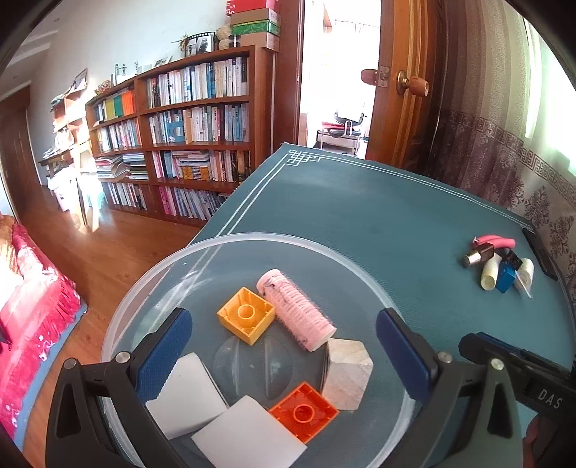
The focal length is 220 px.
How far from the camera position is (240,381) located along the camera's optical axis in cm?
13.6

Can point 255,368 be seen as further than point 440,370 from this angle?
Yes

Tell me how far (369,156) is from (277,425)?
571 mm

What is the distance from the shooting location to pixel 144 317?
0.501ft

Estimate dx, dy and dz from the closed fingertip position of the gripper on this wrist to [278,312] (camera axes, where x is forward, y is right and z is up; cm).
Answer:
(3.3, -0.4, -1.6)

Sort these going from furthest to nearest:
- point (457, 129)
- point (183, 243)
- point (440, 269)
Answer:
point (183, 243) → point (457, 129) → point (440, 269)

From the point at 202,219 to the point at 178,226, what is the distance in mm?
197

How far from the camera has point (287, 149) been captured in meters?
0.47

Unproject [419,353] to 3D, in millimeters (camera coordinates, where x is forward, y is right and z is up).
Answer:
(66, 52, -41)

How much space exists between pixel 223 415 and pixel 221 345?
0.215 ft

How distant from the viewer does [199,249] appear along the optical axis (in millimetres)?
189

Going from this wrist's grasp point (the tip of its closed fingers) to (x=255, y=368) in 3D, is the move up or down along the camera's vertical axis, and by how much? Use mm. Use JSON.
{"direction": "down", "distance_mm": 55}

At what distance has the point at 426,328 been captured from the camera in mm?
166

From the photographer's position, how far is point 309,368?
5.70 inches

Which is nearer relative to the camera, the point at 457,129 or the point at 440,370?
the point at 440,370

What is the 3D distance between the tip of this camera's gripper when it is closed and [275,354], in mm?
52

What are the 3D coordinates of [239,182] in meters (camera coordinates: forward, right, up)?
(1.199, -0.252, 0.360)

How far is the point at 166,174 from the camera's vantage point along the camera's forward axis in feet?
4.25

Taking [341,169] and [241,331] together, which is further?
[341,169]

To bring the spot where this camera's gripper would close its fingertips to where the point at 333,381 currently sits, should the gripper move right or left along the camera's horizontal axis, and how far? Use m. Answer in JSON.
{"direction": "right", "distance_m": 0.032}

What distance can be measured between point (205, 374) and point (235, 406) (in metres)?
0.03

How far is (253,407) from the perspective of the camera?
100 millimetres

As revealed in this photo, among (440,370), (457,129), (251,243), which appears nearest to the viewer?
(440,370)

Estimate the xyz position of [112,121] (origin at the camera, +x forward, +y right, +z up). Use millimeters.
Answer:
(1077, -1279, 927)

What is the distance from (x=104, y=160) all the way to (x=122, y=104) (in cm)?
50.2

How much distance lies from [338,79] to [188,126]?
8.328ft

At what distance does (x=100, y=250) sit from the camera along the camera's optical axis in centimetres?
122.7
